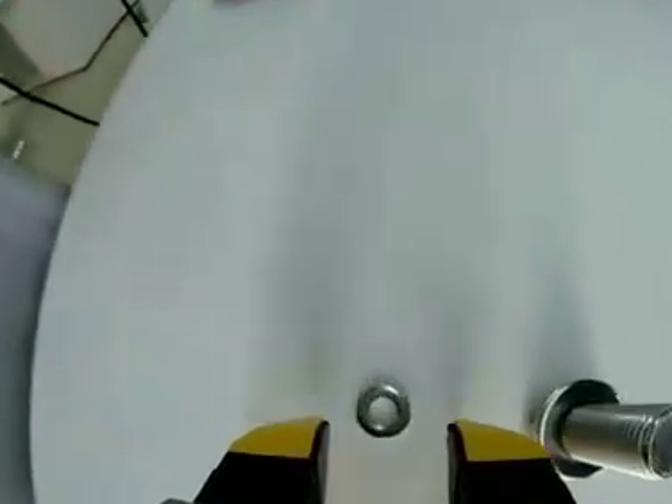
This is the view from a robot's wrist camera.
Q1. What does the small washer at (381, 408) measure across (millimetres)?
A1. 19 mm

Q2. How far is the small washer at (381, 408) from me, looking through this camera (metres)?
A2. 0.128 m

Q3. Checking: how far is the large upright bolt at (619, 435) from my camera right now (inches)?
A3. 2.8 in

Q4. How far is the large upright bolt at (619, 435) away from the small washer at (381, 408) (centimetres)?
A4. 8.1 cm

